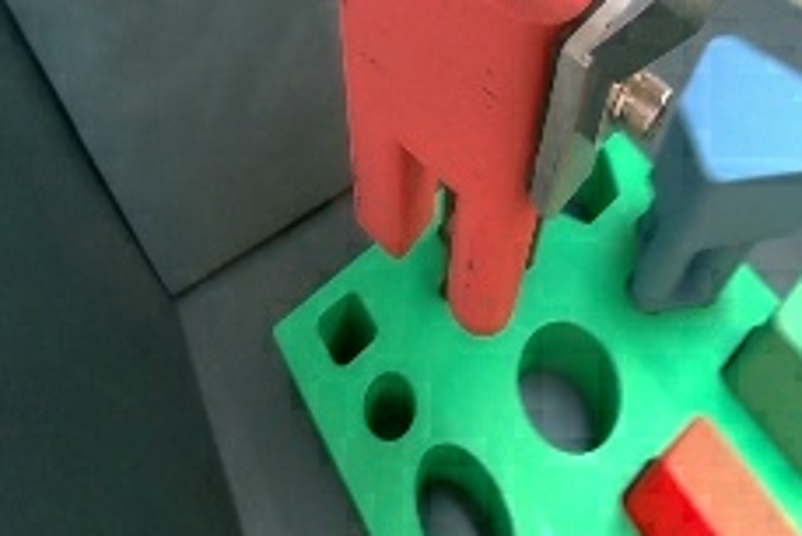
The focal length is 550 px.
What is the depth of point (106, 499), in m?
0.215
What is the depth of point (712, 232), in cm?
23.6
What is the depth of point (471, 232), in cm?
16.3
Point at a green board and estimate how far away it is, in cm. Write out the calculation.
Position in the image: (404, 401)
Edges: (365, 525), (737, 345)
Apparent size = sqrt((737 - 365)^2 + (525 - 345)^2) = 413 px
Actual size ≈ 20.4 cm
Depth = focal length * actual size / apparent size = 550 * 20.4 / 413 = 27.2 cm
